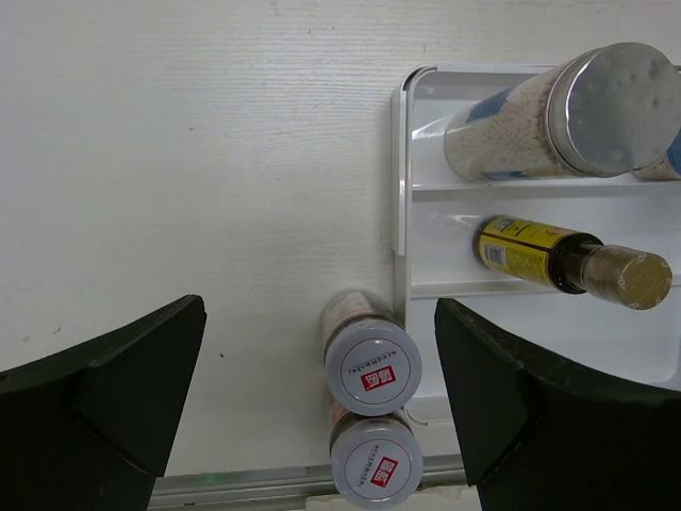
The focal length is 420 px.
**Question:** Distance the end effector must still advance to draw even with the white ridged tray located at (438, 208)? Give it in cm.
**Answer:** About 16.5 centimetres, forward only.

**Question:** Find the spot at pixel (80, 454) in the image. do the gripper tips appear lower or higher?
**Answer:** In the image, the gripper tips appear higher than the spot at pixel (80, 454).

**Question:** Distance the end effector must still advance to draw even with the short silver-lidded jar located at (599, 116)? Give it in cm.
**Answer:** About 8.3 centimetres, forward only.

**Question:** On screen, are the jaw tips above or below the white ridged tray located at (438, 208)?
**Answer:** The jaw tips appear below the white ridged tray located at (438, 208) in the picture.

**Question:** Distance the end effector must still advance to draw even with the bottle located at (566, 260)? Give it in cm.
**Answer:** About 6.7 centimetres, forward only.

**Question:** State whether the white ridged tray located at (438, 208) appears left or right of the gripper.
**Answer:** I'm going with right.

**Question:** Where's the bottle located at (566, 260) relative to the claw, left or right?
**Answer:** right

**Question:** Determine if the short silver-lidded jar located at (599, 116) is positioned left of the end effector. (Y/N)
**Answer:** N

